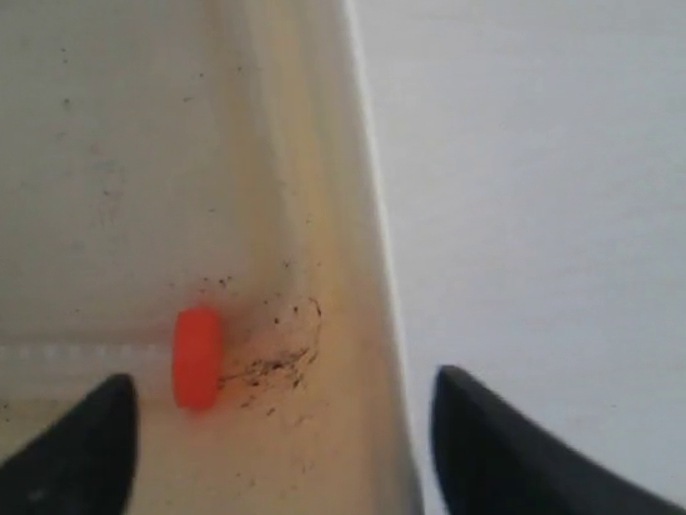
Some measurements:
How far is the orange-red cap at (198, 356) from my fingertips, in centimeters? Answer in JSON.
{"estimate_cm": 10.7}

